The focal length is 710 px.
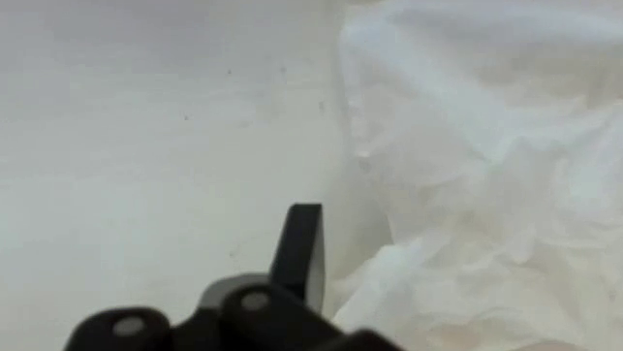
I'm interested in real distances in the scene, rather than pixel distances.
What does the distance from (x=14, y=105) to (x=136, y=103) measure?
0.101 feet

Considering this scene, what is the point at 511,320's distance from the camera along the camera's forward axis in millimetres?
257

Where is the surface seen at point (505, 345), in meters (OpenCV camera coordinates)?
(0.072, 0.063, 0.262)

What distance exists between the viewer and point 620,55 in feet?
0.707

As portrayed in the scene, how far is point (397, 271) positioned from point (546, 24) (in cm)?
9.4

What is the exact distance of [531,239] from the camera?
0.242 meters

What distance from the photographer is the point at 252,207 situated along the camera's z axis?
221 mm

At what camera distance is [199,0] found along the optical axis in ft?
0.627

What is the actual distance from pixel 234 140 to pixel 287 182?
0.021 m

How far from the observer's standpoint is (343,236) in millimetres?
230

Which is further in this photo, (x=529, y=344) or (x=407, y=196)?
(x=529, y=344)

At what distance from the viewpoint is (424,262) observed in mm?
240

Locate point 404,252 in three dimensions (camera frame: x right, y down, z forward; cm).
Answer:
(3.1, 2.6, 23.6)

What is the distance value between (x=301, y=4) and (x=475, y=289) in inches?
4.68

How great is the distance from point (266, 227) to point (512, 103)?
3.39 inches

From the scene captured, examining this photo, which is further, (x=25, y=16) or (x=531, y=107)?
(x=531, y=107)

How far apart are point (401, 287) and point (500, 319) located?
0.139 feet

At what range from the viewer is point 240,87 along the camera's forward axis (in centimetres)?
20.3

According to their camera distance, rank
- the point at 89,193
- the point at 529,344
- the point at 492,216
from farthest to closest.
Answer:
the point at 529,344
the point at 492,216
the point at 89,193

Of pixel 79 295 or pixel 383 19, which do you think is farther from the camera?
pixel 79 295

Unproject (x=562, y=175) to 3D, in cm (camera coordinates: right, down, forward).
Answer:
(8.4, 0.0, 23.2)

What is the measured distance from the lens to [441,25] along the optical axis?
0.666 ft

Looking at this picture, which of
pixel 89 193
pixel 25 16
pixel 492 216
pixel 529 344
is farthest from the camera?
pixel 529 344
